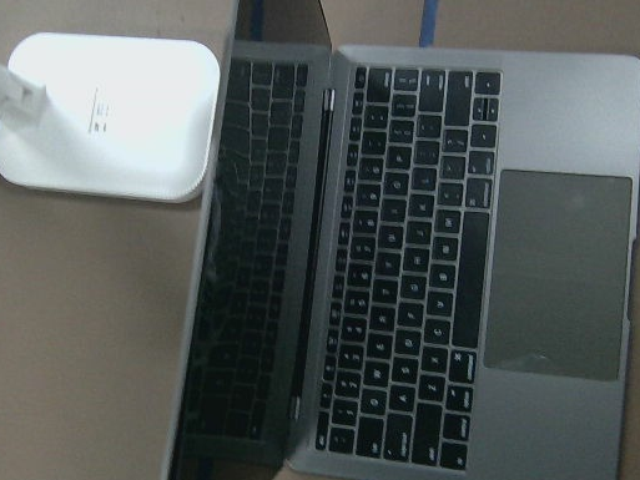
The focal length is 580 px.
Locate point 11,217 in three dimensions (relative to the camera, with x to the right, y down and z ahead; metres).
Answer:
(-0.237, -0.017, 0.450)

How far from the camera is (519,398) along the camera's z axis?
38.0 centimetres

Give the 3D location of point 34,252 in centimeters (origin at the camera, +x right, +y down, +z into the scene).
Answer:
(-21.7, 1.0, 44.3)

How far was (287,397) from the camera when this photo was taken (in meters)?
0.381

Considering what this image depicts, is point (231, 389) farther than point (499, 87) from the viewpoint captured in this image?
No

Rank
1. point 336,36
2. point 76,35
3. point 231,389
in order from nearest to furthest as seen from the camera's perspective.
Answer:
point 231,389, point 336,36, point 76,35

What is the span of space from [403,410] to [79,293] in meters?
0.252

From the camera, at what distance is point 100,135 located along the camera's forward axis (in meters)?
0.433

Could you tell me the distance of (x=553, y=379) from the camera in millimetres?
378

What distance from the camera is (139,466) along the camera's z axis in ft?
1.356

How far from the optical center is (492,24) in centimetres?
41.3

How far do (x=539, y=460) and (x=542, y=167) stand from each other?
0.637ft

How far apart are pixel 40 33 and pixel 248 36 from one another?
307mm

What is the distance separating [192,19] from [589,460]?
0.421 m

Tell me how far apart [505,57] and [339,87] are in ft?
0.384

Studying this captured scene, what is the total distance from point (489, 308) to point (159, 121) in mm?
270

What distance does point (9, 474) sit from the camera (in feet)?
1.399

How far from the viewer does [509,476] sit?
0.376 m

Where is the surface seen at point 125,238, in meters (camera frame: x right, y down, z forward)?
(-0.145, -0.001, 0.434)

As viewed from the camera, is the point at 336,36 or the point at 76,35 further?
the point at 76,35

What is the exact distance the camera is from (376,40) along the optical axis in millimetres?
427

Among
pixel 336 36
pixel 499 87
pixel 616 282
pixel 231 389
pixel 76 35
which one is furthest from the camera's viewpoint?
pixel 76 35

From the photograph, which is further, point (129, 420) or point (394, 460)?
point (129, 420)
